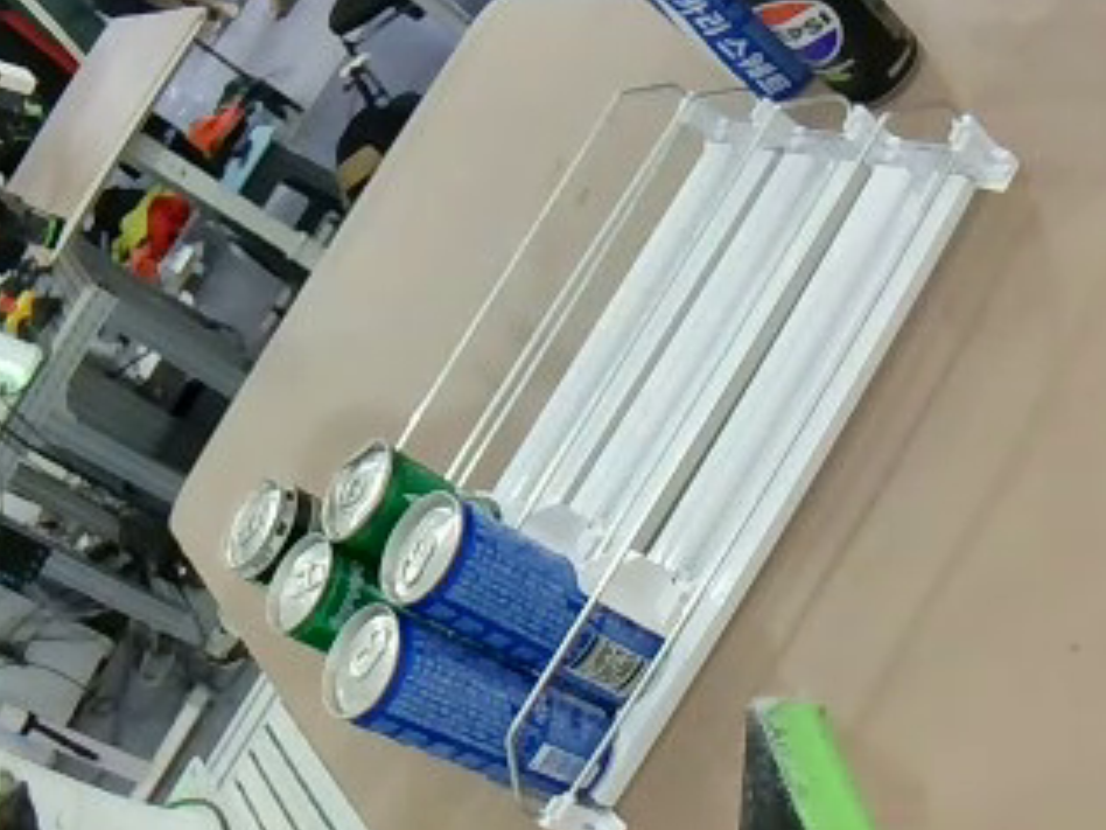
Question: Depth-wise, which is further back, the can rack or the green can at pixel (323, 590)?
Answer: The can rack is the more distant one.

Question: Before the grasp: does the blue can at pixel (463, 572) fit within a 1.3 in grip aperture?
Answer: Nope

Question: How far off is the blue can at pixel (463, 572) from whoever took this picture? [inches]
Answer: Somewhere near 20.3 in.

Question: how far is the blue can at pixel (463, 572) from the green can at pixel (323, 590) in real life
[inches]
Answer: Around 3.7 in.

